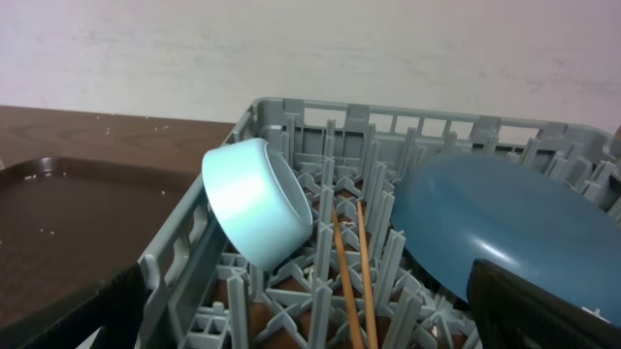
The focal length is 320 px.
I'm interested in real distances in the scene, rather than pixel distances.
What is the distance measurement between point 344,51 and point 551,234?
42.9 cm

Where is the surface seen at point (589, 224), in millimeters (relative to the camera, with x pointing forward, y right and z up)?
(242, 219, -40)

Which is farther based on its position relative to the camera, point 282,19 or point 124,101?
point 124,101

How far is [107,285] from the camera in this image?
71 millimetres

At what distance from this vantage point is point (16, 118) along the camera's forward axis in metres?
0.580

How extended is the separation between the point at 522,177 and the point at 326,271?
20.6cm

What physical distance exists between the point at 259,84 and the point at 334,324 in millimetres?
451

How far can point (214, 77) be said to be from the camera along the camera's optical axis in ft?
1.911

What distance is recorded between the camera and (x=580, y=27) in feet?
1.687

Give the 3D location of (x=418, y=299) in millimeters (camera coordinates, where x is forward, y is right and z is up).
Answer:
(180, 64, -73)

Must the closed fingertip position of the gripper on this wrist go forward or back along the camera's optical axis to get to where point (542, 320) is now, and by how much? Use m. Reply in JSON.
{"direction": "back", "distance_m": 0.031}

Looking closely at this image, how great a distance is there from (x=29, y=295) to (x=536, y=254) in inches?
15.72

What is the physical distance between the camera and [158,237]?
0.662 ft

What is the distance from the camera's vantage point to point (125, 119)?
60.6cm

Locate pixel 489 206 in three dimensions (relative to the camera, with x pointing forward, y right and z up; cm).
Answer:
(25.0, 14.6, -2.7)

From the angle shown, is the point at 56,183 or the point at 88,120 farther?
the point at 88,120

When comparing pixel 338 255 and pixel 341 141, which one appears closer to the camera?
pixel 338 255

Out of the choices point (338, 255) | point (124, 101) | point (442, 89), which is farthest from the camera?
point (124, 101)

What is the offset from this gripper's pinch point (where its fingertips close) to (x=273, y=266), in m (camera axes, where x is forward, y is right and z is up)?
(0.157, -0.027, -0.040)

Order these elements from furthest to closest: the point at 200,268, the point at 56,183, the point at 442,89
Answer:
the point at 442,89
the point at 56,183
the point at 200,268

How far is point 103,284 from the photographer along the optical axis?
0.071 metres

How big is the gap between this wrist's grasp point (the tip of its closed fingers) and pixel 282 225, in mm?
142

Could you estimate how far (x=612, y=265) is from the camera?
0.212m

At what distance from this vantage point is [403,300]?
0.615 feet

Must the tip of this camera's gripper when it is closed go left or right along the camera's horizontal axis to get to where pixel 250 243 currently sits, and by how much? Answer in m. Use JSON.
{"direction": "left", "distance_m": 0.041}

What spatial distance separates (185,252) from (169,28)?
0.467 meters

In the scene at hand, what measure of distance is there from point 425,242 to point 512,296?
0.174 m
